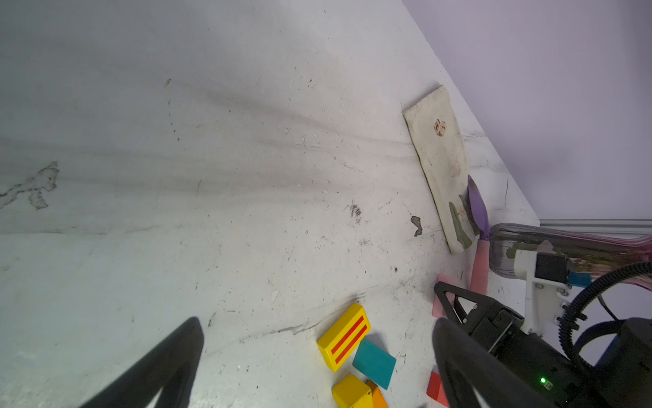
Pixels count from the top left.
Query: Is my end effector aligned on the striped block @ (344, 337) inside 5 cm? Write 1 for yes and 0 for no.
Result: 0
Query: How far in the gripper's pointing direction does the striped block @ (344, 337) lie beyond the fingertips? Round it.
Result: approximately 9 cm
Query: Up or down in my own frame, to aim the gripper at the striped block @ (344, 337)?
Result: down
